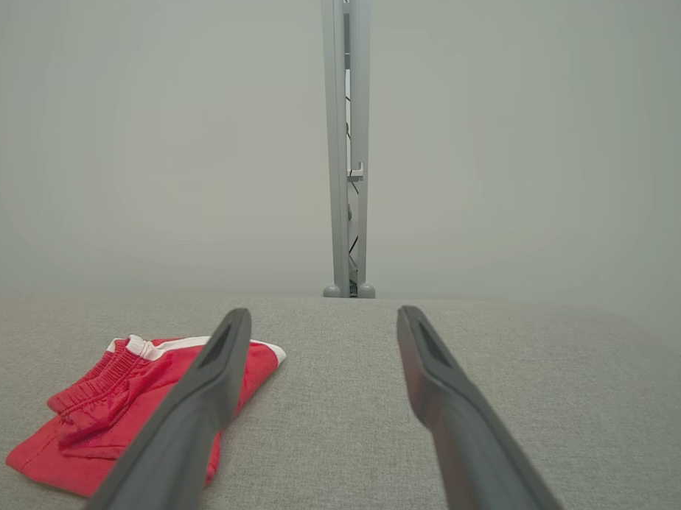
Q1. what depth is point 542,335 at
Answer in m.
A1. Around 0.414m

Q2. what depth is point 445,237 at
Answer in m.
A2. Around 0.758m

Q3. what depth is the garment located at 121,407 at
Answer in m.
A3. Around 0.266m

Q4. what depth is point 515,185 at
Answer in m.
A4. Around 0.708m

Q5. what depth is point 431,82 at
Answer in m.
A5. Around 0.657m

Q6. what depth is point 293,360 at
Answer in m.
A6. Around 0.364m

